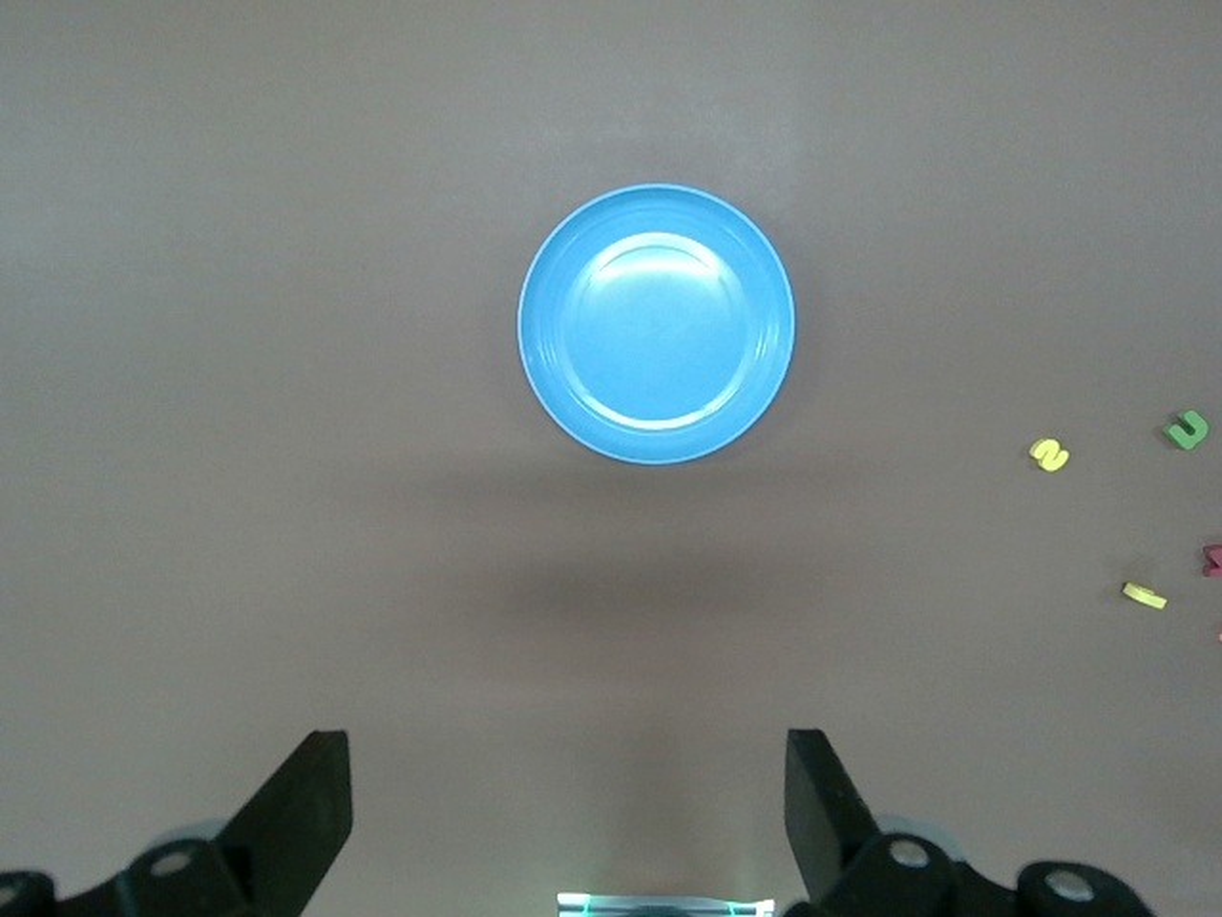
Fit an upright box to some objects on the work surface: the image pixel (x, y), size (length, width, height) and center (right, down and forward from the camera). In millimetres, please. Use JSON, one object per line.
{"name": "blue plate", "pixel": [657, 321], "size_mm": [192, 191, 19], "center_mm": [32, -95, 541]}

